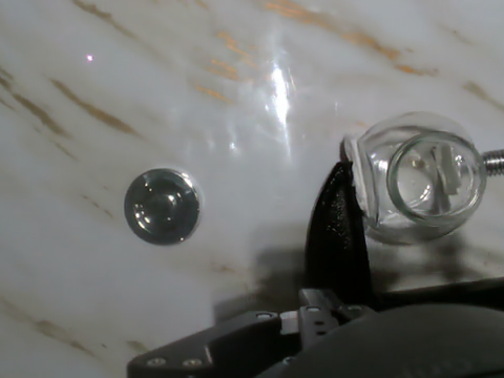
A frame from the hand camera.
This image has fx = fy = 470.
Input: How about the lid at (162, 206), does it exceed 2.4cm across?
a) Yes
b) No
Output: a) Yes
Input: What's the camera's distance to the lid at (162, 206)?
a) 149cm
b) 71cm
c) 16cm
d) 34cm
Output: d) 34cm
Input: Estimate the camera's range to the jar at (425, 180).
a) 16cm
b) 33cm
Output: b) 33cm
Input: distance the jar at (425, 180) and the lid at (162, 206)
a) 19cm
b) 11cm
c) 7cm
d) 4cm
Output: a) 19cm
